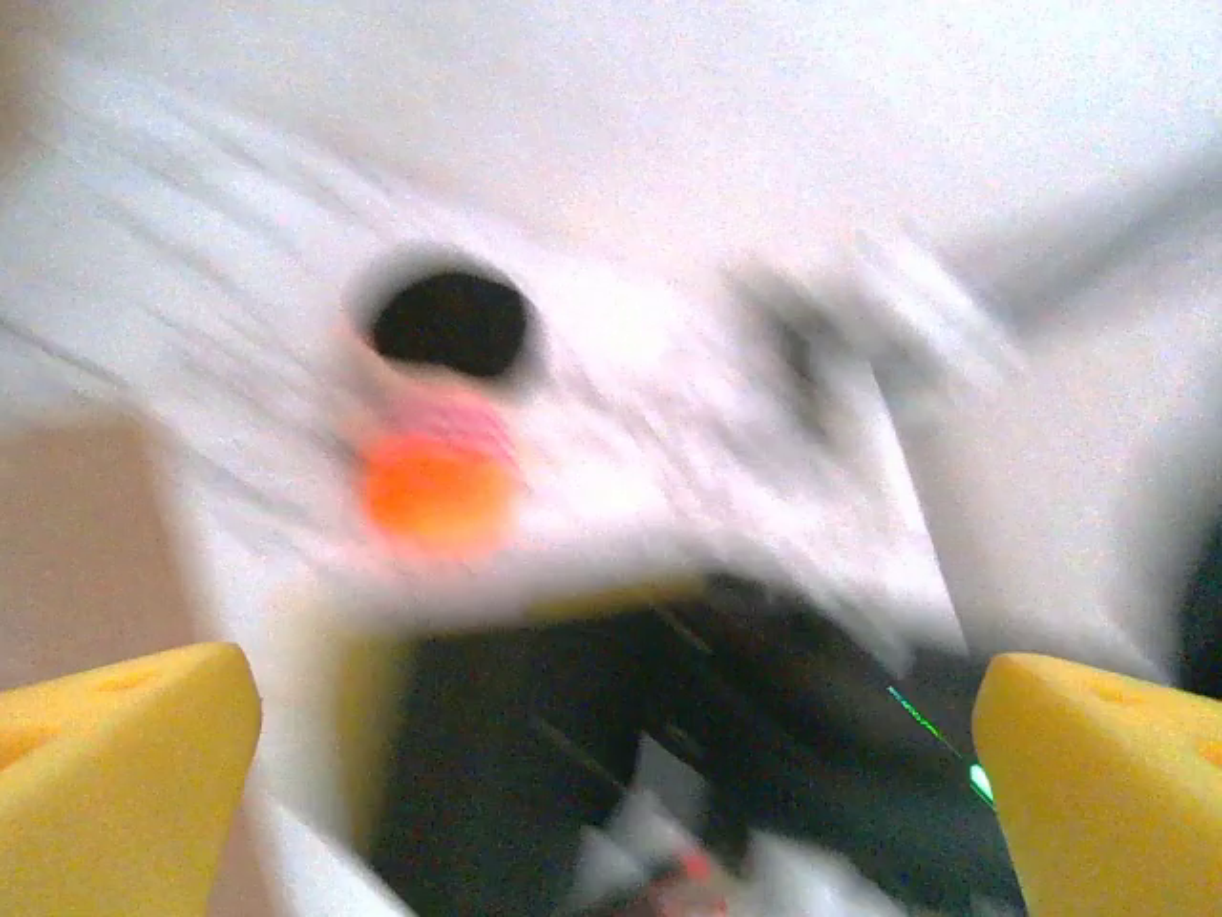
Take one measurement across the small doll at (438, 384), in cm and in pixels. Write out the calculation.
Real size ≈ 17.4 cm
Opposite edges: (426, 557), (447, 263)
Size in the image = √((447 − 426)² + (557 − 263)²) = 295 px
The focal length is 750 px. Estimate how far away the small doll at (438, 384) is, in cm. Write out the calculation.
Distance = focal length × real size / size in the image = 750 × 17.4 / 295 = 44.2 cm
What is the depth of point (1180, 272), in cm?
67.5
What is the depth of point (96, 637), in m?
0.20
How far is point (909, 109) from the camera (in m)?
0.58
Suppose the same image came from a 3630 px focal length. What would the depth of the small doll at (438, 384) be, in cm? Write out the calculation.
Distance = focal length × real size / size in the image = 3630 × 17.4 / 295 = 214.1 cm
